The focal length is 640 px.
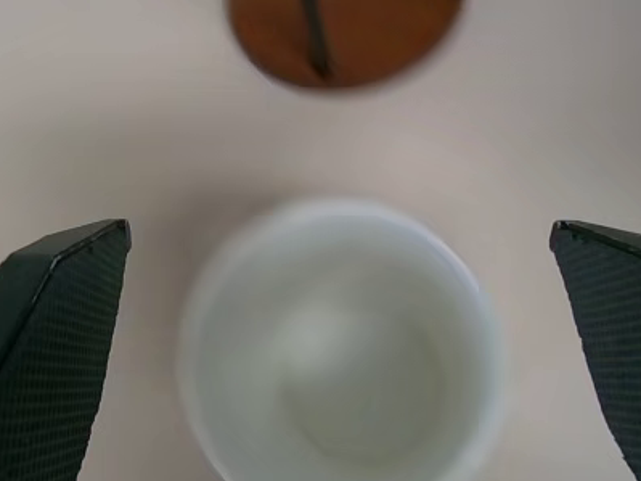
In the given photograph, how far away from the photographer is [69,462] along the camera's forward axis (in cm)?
7.7

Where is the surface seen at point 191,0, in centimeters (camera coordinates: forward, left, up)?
(28.6, 6.0, 11.2)

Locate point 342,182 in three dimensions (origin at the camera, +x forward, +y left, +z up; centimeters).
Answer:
(25.5, -0.9, 2.3)

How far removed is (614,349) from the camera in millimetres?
91

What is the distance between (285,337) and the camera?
23.5 cm

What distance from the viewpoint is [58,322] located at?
0.239 ft

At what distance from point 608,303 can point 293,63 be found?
0.200 metres

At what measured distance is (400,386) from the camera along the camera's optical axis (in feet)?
0.719

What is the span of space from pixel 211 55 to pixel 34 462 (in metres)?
0.237

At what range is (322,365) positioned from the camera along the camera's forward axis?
0.230 m

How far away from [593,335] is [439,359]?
0.123 meters

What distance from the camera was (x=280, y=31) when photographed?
27.1 cm

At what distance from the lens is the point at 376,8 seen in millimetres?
266

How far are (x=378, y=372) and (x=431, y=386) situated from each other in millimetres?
20

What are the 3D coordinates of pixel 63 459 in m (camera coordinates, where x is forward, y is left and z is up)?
(0.074, 0.030, -0.026)

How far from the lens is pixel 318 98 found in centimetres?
26.6

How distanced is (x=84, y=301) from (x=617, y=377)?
72 millimetres
